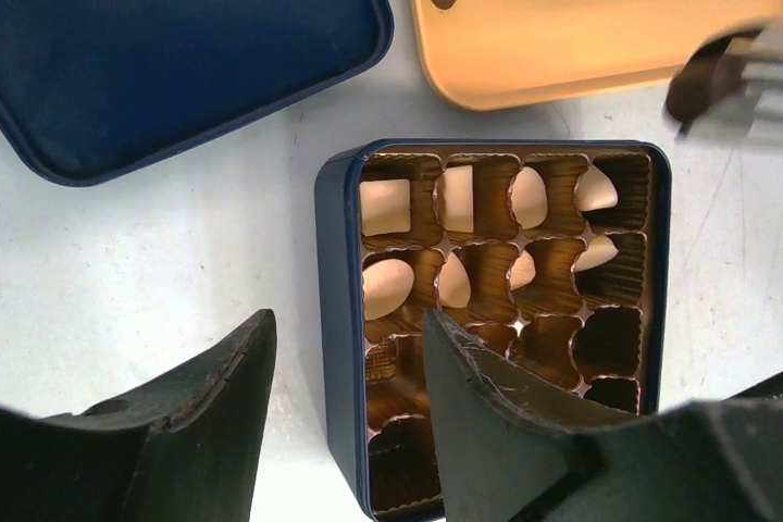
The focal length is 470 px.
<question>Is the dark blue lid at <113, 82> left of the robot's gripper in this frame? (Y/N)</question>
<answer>Y</answer>
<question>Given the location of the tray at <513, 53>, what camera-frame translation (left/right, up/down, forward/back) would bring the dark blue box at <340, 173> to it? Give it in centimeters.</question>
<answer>right 10.0 cm; up 8.3 cm; forward 6.7 cm</answer>
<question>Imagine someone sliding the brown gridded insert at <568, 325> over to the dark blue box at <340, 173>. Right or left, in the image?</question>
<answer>left</answer>
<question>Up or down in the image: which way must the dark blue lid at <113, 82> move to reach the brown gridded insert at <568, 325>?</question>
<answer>down</answer>
